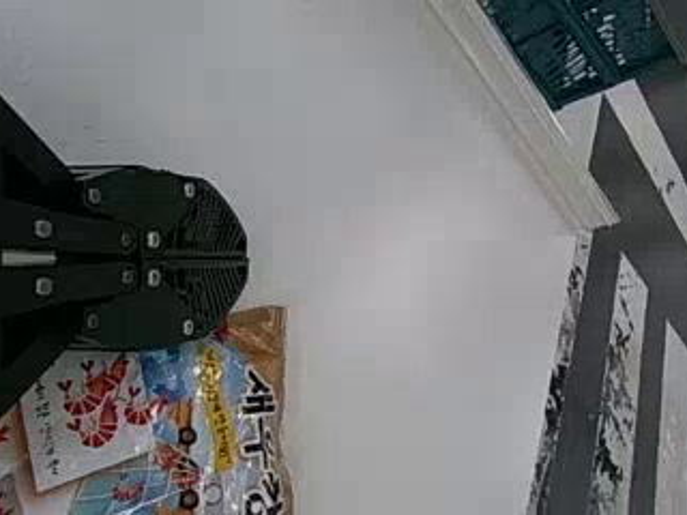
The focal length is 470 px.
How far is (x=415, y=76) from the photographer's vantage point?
336mm

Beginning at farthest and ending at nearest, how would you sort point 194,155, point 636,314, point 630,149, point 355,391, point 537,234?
point 630,149 > point 636,314 > point 537,234 > point 355,391 > point 194,155

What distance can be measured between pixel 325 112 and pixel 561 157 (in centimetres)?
24.5

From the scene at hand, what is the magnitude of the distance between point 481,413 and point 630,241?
8.772 feet

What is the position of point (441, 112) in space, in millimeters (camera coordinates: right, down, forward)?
(75, -110, 348)

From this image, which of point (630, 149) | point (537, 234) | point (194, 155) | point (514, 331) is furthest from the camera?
point (630, 149)

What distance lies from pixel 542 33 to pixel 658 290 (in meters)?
2.930

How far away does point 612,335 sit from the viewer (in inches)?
85.89

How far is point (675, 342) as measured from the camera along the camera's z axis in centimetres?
275.2

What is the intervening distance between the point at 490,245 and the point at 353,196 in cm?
14.1

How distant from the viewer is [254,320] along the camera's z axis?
8.92 inches

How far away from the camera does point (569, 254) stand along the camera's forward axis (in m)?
0.445

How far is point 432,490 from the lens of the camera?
0.945ft

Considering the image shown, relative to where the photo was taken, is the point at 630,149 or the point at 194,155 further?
the point at 630,149

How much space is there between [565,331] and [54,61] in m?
2.051

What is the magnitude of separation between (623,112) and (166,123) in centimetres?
321.8

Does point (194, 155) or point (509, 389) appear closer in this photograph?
point (194, 155)

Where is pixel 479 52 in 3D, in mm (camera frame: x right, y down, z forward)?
(109, -163, 360)

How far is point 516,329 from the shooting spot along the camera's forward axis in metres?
0.370

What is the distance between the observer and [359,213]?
0.284 metres

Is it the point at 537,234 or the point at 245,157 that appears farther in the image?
the point at 537,234

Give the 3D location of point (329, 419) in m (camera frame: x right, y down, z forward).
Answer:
(-0.007, 0.087, 0.251)

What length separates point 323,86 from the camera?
0.280m
